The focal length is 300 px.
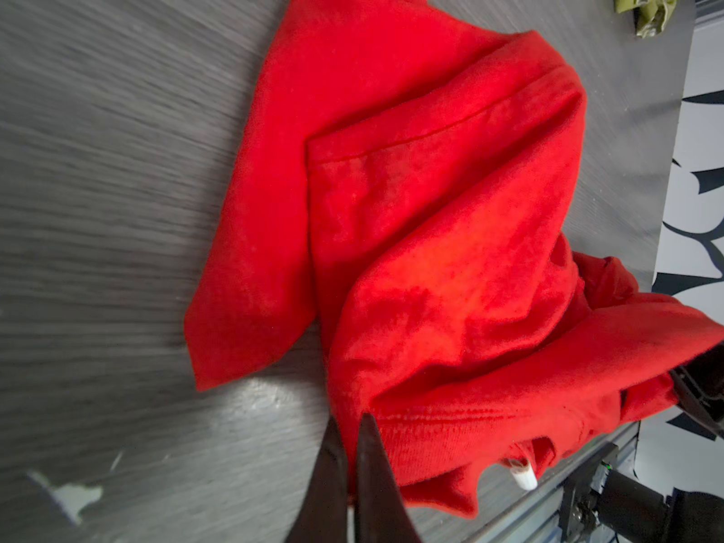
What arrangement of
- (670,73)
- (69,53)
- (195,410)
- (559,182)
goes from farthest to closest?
1. (670,73)
2. (559,182)
3. (195,410)
4. (69,53)

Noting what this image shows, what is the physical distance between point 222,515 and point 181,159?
0.378ft

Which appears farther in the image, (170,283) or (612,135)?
(612,135)

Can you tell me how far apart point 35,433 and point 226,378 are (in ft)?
0.151

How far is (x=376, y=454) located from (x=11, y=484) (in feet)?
0.299

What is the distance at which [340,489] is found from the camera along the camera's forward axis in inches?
2.62

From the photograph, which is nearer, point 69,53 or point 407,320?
point 69,53

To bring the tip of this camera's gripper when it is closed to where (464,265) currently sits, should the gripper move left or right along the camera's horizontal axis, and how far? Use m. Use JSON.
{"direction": "right", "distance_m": 0.046}

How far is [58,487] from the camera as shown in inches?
3.11

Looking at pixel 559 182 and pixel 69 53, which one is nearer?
pixel 69 53

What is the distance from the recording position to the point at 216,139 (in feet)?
0.302

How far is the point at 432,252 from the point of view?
4.48 inches

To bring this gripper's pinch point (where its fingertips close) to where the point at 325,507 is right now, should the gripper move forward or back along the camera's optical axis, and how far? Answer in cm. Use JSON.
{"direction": "back", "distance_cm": 3.3}

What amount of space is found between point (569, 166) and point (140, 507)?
7.32 inches

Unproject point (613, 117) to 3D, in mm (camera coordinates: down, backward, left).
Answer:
(-157, -340, -273)

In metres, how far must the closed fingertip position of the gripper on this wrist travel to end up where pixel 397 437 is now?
0.038

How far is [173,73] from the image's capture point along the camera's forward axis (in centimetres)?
8.3

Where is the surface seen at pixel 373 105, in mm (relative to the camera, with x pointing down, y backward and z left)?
(-58, -111, -4)

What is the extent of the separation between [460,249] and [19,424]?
0.453 ft

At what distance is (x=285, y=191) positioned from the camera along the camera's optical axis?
101mm

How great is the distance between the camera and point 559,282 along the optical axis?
0.502 ft

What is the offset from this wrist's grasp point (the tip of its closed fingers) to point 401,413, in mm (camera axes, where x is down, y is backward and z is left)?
(6, -31, -21)

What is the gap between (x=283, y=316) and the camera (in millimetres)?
102

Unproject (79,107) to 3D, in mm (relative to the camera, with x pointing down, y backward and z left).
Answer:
(-39, -71, 71)

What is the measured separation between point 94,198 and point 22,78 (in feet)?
0.090

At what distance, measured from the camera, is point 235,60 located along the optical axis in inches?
3.63

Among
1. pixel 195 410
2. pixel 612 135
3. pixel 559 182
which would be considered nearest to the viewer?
pixel 195 410
